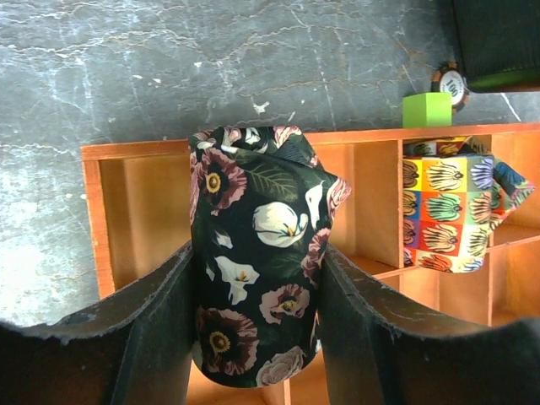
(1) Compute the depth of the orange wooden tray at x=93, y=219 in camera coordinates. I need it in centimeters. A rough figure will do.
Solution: 16 centimeters
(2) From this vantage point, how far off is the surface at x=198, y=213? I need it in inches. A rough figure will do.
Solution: 5 inches
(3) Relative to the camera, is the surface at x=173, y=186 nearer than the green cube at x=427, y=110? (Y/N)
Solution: Y
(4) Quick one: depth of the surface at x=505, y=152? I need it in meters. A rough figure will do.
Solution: 0.32 meters
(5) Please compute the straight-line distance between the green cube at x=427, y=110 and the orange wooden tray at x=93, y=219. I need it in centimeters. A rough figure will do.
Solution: 23 centimeters
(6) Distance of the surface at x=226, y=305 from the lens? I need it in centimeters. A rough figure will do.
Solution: 11 centimeters
